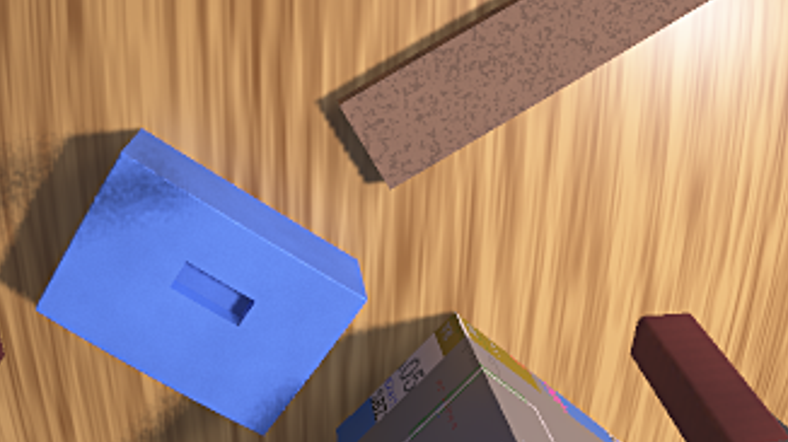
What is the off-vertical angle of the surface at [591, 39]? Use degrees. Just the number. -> 90
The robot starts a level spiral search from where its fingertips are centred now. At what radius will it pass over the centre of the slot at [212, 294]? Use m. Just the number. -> 0.053
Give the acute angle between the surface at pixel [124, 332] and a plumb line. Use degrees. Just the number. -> 90
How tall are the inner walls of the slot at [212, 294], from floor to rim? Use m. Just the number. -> 0.007
